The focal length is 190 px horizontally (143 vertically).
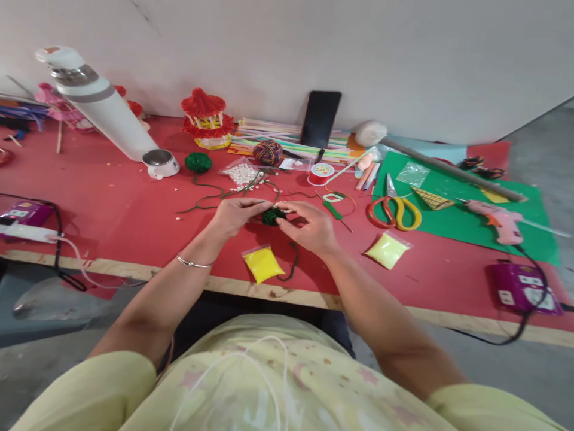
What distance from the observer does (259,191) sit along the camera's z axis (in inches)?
17.26

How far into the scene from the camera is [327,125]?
0.496 metres

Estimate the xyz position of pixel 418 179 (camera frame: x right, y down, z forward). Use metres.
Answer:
(0.318, -0.118, 0.515)

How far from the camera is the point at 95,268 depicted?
1.009 feet

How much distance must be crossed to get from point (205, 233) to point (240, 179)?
217mm

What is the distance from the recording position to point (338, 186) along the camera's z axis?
480 millimetres

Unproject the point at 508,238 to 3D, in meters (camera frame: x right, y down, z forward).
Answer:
(0.443, 0.062, 0.449)

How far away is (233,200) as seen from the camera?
336mm

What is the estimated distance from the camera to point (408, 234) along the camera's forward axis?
429 millimetres

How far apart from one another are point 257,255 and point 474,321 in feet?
1.300

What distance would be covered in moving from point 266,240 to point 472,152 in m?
0.652

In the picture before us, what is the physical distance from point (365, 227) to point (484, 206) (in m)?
0.267

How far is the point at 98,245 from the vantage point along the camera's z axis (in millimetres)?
325

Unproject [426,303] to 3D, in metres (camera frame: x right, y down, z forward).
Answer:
(0.244, 0.210, 0.373)

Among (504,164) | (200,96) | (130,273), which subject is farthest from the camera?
(504,164)

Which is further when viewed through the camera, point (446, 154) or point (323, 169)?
point (446, 154)

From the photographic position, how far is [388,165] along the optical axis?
0.521 meters

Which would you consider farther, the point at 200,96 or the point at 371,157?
the point at 371,157

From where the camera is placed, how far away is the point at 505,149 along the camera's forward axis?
1.863 feet

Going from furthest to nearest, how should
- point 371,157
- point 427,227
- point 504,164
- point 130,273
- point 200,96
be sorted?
point 504,164 → point 371,157 → point 427,227 → point 200,96 → point 130,273

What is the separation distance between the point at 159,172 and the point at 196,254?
297 millimetres

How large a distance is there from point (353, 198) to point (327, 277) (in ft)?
0.801

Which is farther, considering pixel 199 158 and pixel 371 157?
pixel 371 157
